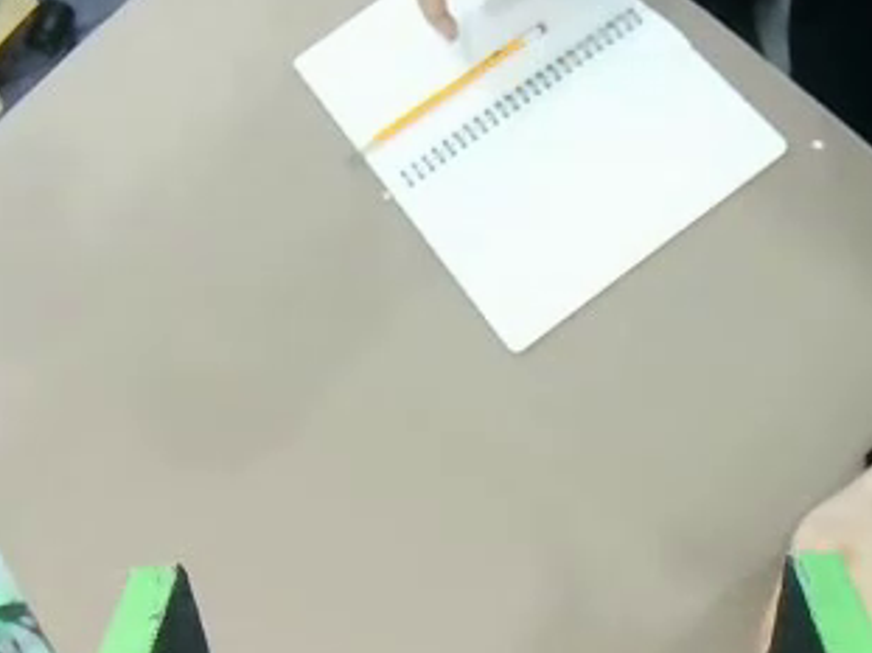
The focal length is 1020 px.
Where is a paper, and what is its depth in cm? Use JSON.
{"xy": [604, 138], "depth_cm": 62.3}
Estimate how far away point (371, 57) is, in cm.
67.0
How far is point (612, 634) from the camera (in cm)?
53.4
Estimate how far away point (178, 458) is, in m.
0.604
